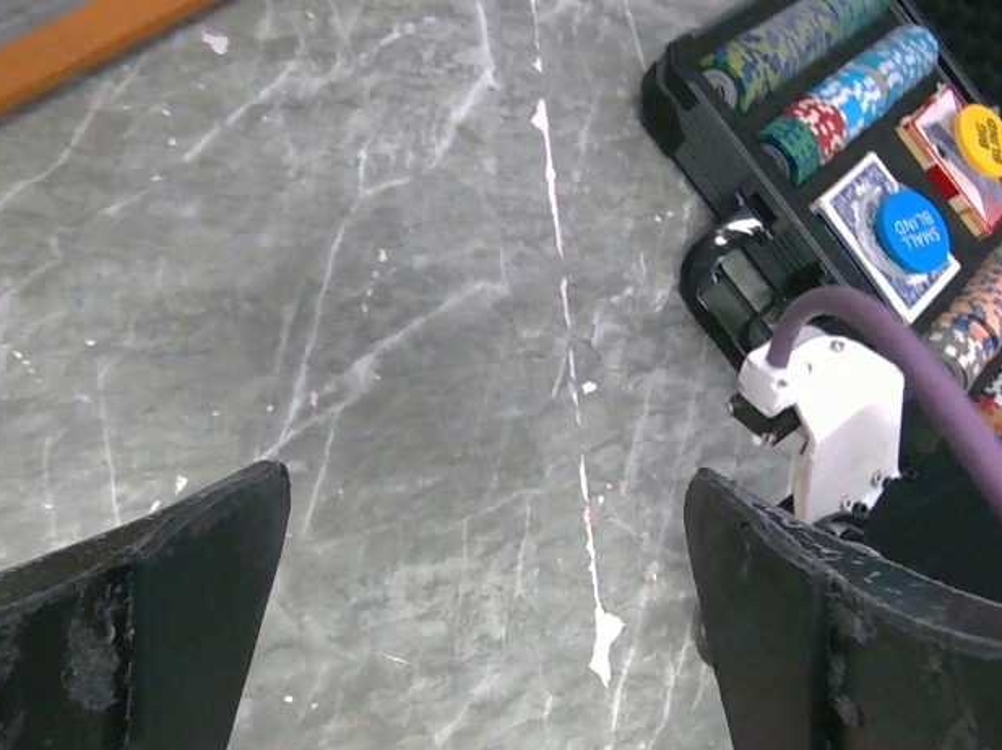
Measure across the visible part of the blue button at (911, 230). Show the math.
Physical size ≈ 4.9 cm
Edge pixels: (889, 197), (937, 268)
Size in pixels = √((937 - 889)² + (268 - 197)²) = 86 px
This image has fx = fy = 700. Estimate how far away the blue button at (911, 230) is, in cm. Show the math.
Distance from the camera = focal length · physical size / size in pixels = 700 · 4.9 / 86 = 39.9 cm
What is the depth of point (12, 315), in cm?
29.0
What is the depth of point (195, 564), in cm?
10.5
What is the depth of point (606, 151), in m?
0.424
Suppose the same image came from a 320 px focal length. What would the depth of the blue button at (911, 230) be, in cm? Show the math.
Distance from the camera = focal length · physical size / size in pixels = 320 · 4.9 / 86 = 18.2 cm
